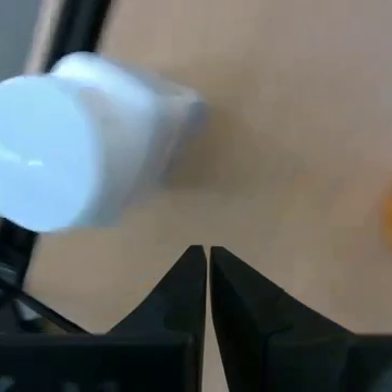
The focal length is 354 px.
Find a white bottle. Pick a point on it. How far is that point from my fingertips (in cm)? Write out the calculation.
Where the fingertips would meet: at (208, 260), depth ~ 11.0 cm
White bottle: at (74, 142), depth ~ 8.1 cm
Ahead = object depth - fingertip depth = 8.1 - 11.0 = -2.9 cm
Right of the fingertips ~ -3.3 cm
Down from the fingertips ~ -3.2 cm
Straight-line distance = sqrt(ahead**2 + right**2 + down**2) = sqrt((-2.9)**2 + (-3.3)**2 + (-3.2)**2) = 5.4 cm
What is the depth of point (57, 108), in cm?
8.0
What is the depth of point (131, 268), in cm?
18.3
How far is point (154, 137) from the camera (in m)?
0.106
